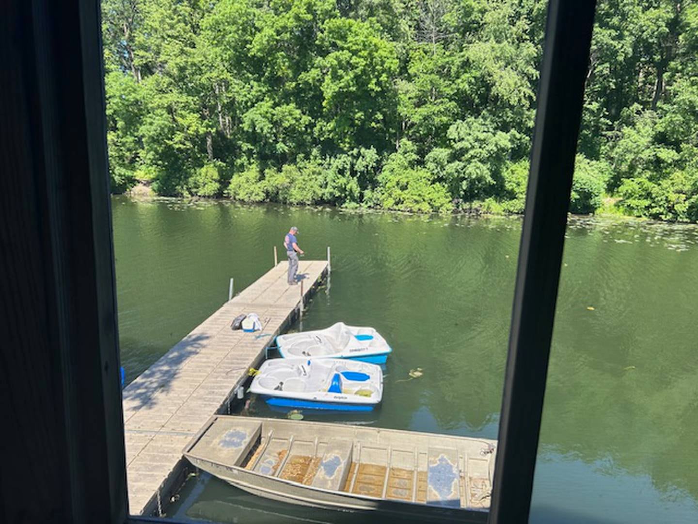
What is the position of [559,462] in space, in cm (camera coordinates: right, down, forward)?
(270, 256, 665)

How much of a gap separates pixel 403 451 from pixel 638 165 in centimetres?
1717

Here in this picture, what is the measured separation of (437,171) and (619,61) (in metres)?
7.65

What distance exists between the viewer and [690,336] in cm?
1060

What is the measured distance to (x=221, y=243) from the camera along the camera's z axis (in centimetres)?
1639

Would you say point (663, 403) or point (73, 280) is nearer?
point (73, 280)

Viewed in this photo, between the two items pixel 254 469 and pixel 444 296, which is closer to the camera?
pixel 254 469

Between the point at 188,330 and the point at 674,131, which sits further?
the point at 674,131

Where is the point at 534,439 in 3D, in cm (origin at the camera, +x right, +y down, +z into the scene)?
(21, 20, 58)

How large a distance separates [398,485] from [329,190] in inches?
752

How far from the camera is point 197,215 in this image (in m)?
20.9

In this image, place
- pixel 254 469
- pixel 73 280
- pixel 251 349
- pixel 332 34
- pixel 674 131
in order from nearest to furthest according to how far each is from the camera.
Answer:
pixel 73 280, pixel 254 469, pixel 251 349, pixel 674 131, pixel 332 34

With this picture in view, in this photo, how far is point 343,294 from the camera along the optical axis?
1266 cm

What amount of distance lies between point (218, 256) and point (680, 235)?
15582mm

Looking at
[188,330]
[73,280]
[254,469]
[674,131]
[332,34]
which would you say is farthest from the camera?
[332,34]

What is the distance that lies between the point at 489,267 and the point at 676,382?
654 centimetres

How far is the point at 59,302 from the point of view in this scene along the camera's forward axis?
1.90 ft

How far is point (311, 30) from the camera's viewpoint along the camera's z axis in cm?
2428

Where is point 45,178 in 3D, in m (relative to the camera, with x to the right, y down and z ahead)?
(-0.32, -0.09, 0.55)

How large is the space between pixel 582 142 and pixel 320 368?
14947 millimetres

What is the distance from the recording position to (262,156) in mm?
25141

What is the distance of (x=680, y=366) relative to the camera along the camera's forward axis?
9516 mm

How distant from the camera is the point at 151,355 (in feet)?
29.0
